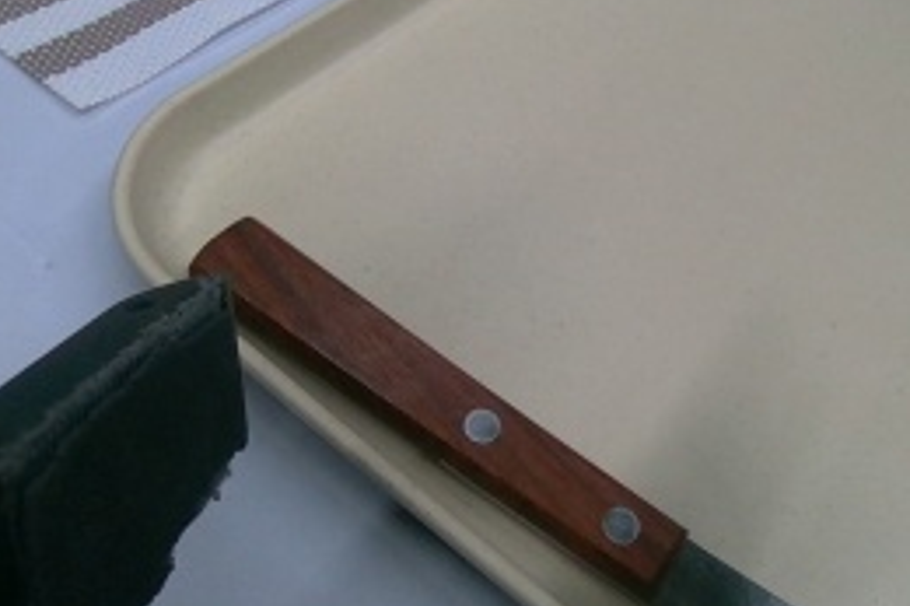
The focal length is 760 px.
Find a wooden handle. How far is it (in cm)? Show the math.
Pixel: (299, 306)
Opposite edges: (210, 243), (661, 570)
Span in the image = sqrt((661 - 210)**2 + (570 - 243)**2) = 557 px
True span ~ 9.7 cm
Distance = focal length * true span / span in the image = 760 * 9.7 / 557 = 13.2 cm
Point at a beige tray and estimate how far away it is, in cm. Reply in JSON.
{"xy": [817, 85], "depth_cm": 20.7}
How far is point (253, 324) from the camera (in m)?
0.136
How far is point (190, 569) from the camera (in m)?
0.120
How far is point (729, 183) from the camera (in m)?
0.182
